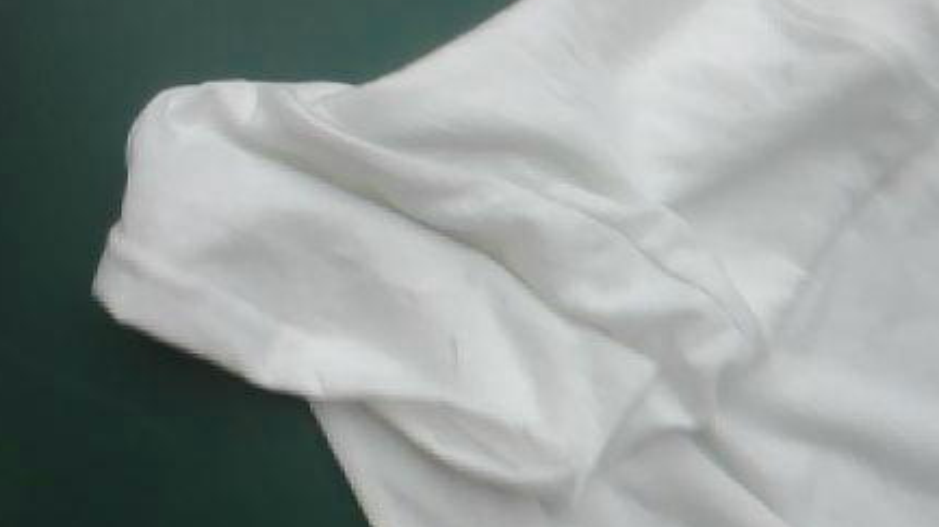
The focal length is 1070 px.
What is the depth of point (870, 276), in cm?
31.9
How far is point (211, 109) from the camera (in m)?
0.312
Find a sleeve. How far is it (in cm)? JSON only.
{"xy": [489, 243], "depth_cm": 31.2}
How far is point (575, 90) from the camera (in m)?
0.320
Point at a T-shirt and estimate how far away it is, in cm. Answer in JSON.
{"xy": [792, 248], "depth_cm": 31.7}
